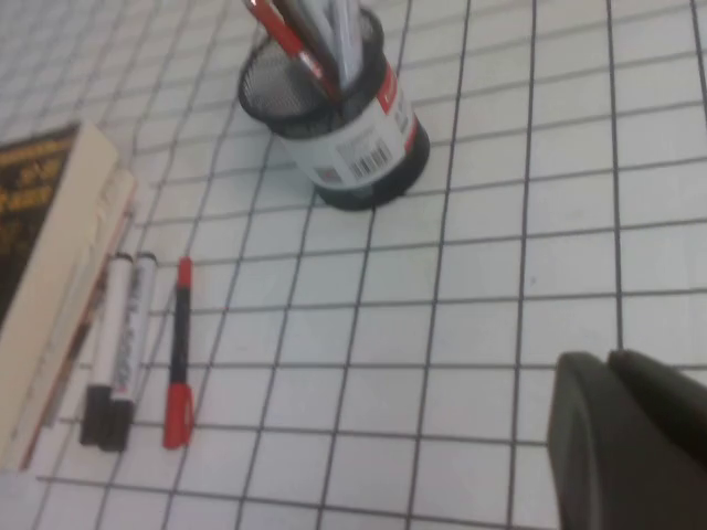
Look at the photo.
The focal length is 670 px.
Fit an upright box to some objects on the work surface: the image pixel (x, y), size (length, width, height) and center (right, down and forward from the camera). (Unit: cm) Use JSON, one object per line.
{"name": "black mesh pen holder", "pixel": [365, 149], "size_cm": [9.1, 6.9, 9.5], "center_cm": [-0.9, -8.5, 41.8]}

